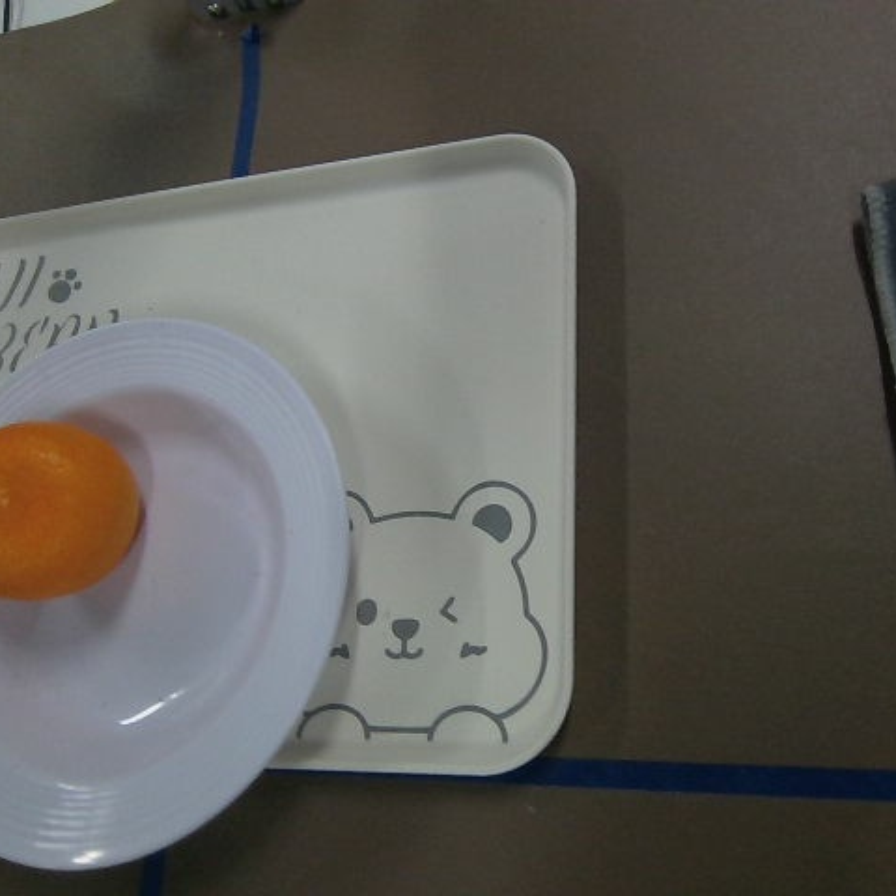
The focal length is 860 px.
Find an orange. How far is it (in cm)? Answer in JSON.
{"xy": [43, 493], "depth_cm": 34.3}
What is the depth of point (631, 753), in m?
0.31
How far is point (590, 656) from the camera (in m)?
0.32
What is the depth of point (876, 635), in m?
0.30
